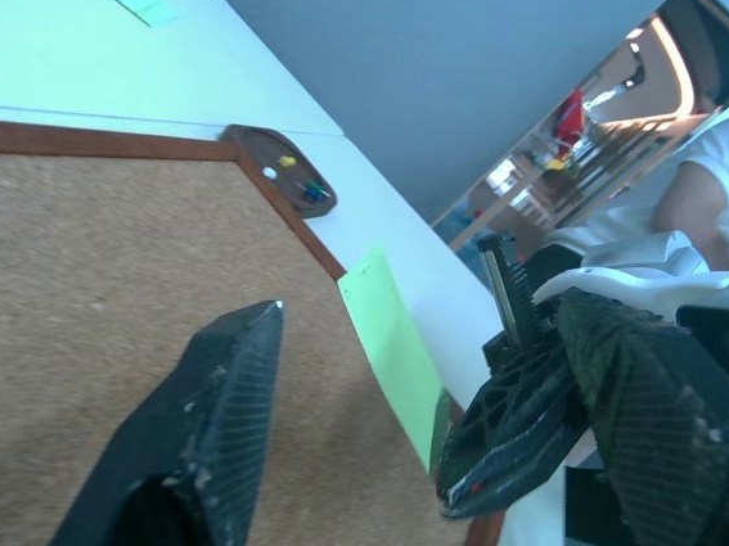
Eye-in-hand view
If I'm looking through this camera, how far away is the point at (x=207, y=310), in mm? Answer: 232 mm
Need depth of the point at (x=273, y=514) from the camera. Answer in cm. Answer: 18.5 cm
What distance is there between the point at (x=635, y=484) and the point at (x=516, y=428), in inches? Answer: 2.1 in
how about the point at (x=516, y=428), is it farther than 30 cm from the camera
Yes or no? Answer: No
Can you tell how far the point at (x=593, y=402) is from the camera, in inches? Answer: 3.5 in
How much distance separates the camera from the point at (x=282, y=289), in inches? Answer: 11.4 in
